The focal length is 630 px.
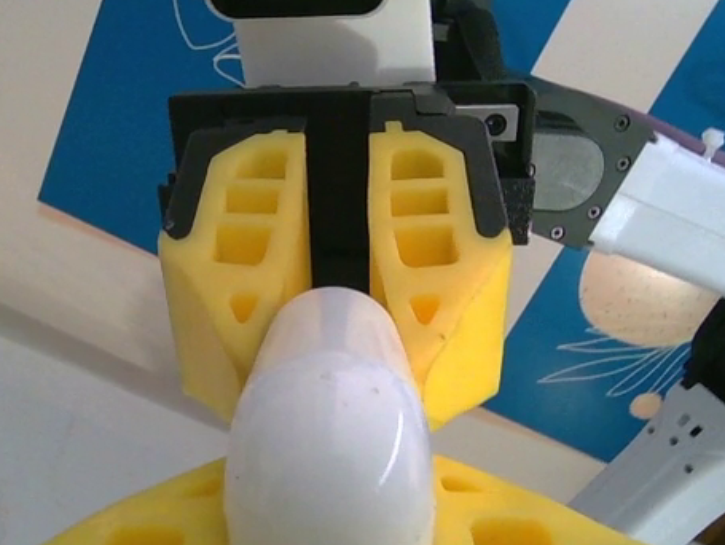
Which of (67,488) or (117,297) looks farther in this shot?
(117,297)

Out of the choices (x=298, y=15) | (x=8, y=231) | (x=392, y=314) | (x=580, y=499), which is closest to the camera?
(x=392, y=314)

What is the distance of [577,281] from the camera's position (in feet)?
2.289

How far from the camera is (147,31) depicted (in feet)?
2.011

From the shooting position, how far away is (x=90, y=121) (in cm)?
64.4

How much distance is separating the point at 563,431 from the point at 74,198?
626mm

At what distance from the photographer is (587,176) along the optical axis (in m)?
0.246

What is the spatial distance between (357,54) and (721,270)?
8.93 inches

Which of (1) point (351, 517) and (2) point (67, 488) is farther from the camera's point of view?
(2) point (67, 488)

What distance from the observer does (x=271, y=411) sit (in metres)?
0.065

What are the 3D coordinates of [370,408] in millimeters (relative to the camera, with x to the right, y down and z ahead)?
(1, 14, 65)

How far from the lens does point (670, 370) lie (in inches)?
29.02

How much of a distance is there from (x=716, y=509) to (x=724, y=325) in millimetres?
111

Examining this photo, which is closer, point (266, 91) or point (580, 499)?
point (266, 91)

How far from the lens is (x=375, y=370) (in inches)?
2.73

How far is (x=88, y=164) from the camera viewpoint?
659mm

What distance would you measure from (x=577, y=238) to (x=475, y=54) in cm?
9.0

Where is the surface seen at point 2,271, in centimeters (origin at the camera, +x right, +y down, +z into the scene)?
(-42.0, -0.1, 70.2)

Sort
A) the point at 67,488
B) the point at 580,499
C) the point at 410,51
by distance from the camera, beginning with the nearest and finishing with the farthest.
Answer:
the point at 410,51 < the point at 580,499 < the point at 67,488

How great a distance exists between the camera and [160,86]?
63.1 cm

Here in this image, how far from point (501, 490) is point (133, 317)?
2.299ft

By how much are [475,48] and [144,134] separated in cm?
50.4

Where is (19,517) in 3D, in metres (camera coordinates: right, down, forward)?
(-0.269, 0.192, 0.476)
